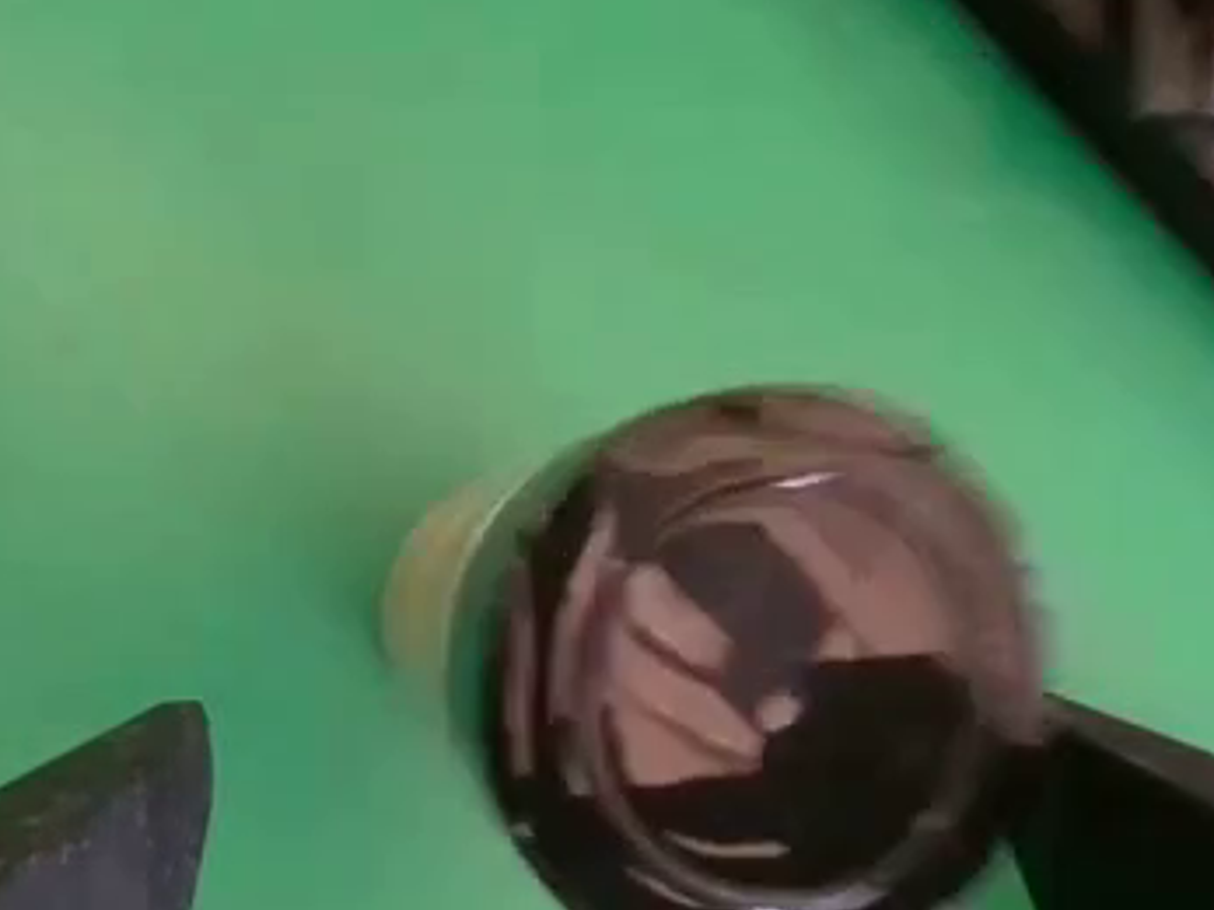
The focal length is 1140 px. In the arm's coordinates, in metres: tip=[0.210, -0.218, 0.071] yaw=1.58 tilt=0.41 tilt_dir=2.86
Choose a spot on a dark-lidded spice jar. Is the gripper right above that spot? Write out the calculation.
Dark-lidded spice jar: at (753, 684)
Going straight down, the gripper lands at: (589, 760)
Offset right in the image ≈ 0.006 m
Offset up in the image ≈ 0.009 m
Image right, in the arm's axes = (cos(yaw), sin(yaw)) = (cos(1.58), sin(1.58)) = (-0.009, 1.000)
Image up, in the arm's axes = (-sin(yaw), cos(yaw)) = (-1.000, -0.009)
Move = offset right × image right + offset up × image up = 0.006 × (-0.009, 1.000) + 0.009 × (-1.000, -0.009) = (-0.009, 0.006) m
Target = tip + move = (0.210, -0.218) + (-0.009, 0.006) = (0.201, -0.212) m
Distance to move = √((-0.009)² + 0.006²) = 0.011 m
Lined up (within 0.02 m)? 0.011 < 0.02, so yes
